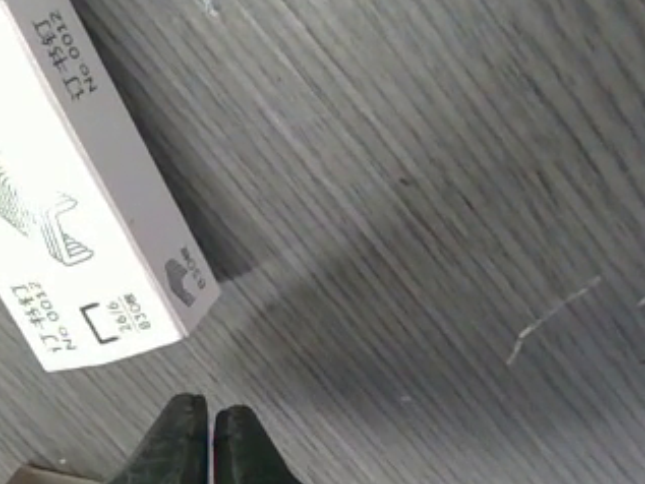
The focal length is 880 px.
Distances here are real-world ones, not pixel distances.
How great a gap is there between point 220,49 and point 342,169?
0.079ft

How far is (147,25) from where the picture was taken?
0.13 metres

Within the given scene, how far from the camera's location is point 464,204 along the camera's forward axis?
0.413 ft

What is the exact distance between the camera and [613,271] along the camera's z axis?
124 millimetres

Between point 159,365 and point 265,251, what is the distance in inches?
1.46

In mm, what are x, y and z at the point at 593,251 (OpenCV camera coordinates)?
(36, 2, 124)

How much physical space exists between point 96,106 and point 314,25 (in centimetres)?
3.3

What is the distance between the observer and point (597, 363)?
0.433 feet

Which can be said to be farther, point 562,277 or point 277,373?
point 277,373

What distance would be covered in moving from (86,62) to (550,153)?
0.07 metres

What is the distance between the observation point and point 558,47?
0.366 ft

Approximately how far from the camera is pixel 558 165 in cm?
11.9

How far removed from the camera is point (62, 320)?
13.5 cm

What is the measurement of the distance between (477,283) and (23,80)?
0.07 metres

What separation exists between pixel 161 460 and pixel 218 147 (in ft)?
0.16

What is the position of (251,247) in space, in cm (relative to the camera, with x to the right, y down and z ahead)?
(-1.2, 0.1, 14.1)

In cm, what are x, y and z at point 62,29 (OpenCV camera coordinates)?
(-3.7, -3.0, 12.4)

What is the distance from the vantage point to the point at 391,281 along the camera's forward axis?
0.446 ft

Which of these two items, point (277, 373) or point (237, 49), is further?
point (277, 373)

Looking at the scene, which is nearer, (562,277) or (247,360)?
(562,277)

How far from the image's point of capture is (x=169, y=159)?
5.42 inches
